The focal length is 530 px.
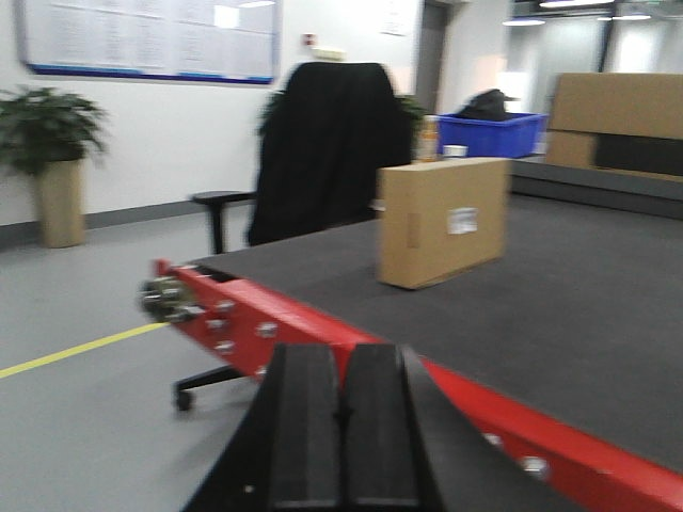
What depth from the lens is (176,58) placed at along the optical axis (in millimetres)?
3646

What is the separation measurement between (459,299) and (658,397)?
9.39 inches

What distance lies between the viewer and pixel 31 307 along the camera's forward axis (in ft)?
8.438

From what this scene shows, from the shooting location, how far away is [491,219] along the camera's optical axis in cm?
75.6

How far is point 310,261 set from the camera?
2.507 ft

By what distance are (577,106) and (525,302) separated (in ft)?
3.453

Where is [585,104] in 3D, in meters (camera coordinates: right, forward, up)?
(0.680, 1.477, 0.380)

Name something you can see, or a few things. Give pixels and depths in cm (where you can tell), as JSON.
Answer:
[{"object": "red-framed conveyor table", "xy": [320, 325], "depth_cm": 55.1}, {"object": "dark panel", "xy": [653, 156], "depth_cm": 136.1}, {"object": "package", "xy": [444, 222], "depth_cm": 68.1}, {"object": "blue bin", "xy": [491, 134]}]

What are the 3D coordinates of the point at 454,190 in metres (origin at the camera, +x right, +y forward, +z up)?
(0.145, 0.680, 0.064)

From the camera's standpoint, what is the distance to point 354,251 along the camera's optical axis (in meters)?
0.824

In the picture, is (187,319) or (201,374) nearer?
(187,319)

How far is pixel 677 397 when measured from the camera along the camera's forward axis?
1.516ft

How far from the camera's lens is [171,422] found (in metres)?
1.737

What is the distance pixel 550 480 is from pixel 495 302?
0.289 metres

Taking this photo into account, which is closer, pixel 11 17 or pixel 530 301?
pixel 530 301

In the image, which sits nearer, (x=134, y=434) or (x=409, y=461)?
(x=409, y=461)

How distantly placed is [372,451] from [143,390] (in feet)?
6.682

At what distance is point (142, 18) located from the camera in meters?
3.534
